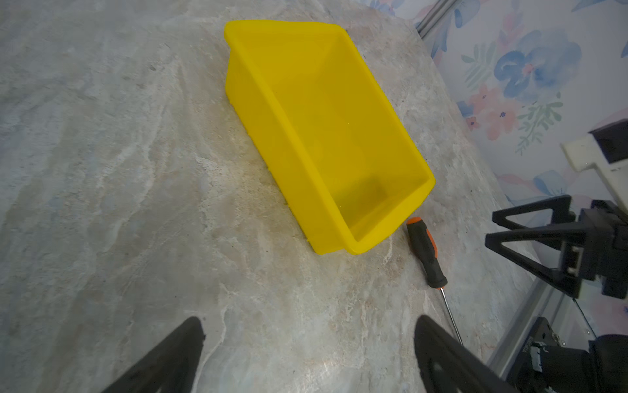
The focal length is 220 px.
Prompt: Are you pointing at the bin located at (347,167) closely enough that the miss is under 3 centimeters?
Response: no

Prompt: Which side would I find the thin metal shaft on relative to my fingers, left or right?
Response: right

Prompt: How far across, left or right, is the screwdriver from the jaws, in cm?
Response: right 16.3 centimeters

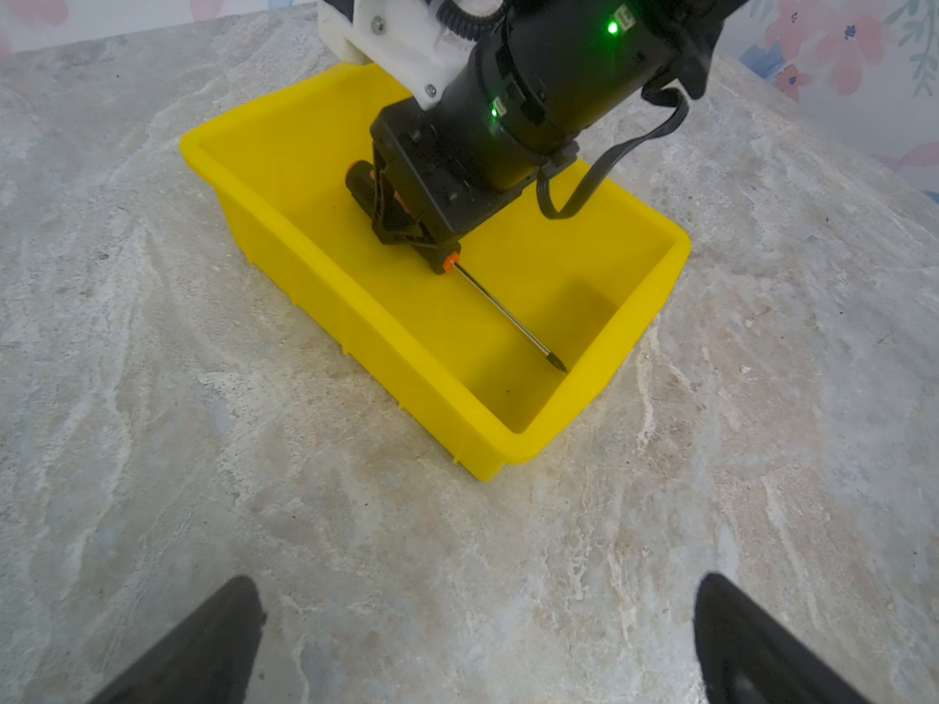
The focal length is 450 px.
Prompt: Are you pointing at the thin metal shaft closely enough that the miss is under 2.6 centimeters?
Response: no

